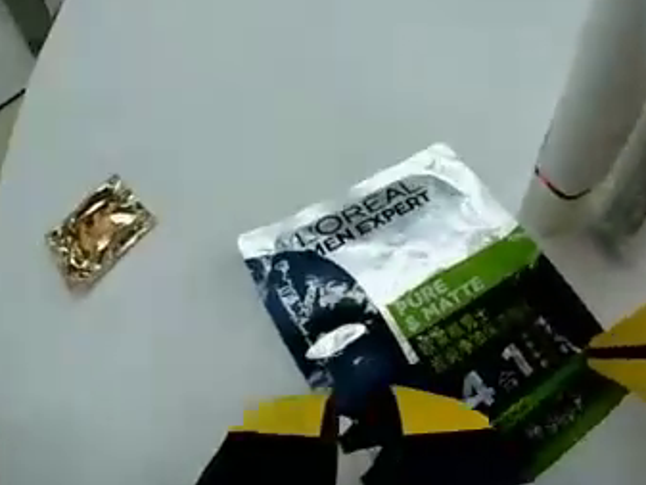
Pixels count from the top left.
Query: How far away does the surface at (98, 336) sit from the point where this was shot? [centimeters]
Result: ~18.0cm
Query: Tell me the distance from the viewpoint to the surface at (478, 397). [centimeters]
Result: ~14.3cm
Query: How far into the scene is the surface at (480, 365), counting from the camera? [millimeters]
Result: ~149mm
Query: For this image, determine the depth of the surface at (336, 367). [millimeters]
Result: ~157mm
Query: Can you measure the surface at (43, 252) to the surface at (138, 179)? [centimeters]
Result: ~8.1cm
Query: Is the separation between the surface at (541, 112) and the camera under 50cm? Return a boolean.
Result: True
